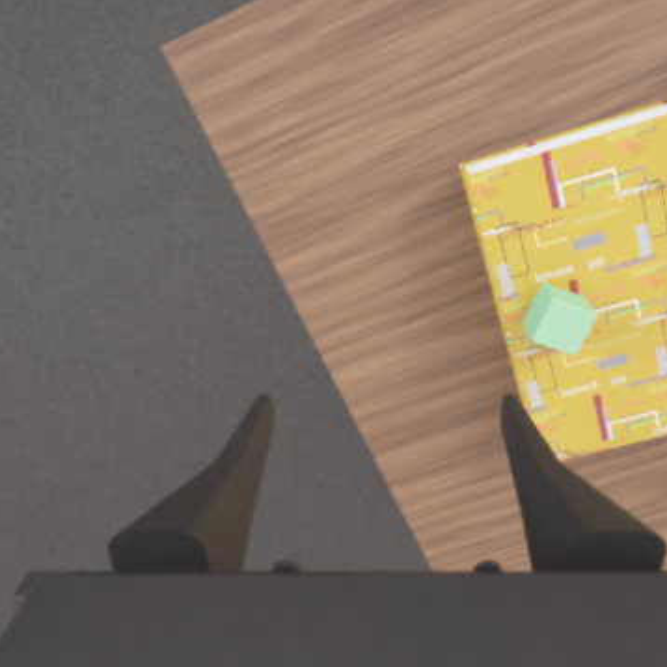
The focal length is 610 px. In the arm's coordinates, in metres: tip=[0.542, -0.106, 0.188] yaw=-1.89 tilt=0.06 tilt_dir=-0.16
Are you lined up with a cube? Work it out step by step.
Cube: pixel (559, 319)
Where the gripper would land: (390, 238)
Offset right in the image ≈ 0.080 m
Offset up in the image ≈ -0.023 m
Image right, in the arm's axes = (cos(yaw), sin(yaw)) = (cos(-1.89), sin(-1.89)) = (-0.314, -0.949)
Image up, in the arm's axes = (-sin(yaw), cos(yaw)) = (0.949, -0.314)
Move = offset right × image right + offset up × image up = 0.080 × (-0.314, -0.949) + (-0.023) × (0.949, -0.314) = (-0.047, -0.069) m
Target = tip + move = (0.542, -0.106) + (-0.047, -0.069) = (0.495, -0.175) m
Length of the move = √((-0.047)² + (-0.069)²) = 0.083 m
Lined up (within 0.02 m)? 0.083 ≥ 0.02, so no
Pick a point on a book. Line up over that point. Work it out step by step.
Book: pixel (630, 263)
Where the gripper would land: (390, 238)
Offset right in the image ≈ 0.119 m
Offset up in the image ≈ -0.003 m
Image right, in the arm's axes = (cos(yaw), sin(yaw)) = (cos(-1.89), sin(-1.89)) = (-0.314, -0.949)
Image up, in the arm's axes = (-sin(yaw), cos(yaw)) = (0.949, -0.314)
Move = offset right × image right + offset up × image up = 0.119 × (-0.314, -0.949) + (-0.003) × (0.949, -0.314) = (-0.040, -0.112) m
Target = tip + move = (0.542, -0.106) + (-0.040, -0.112) = (0.502, -0.218) m
Length of the move = √((-0.040)² + (-0.112)²) = 0.119 m
Lined up to begin with (within 0.02 m)? 0.119 ≥ 0.02, so no
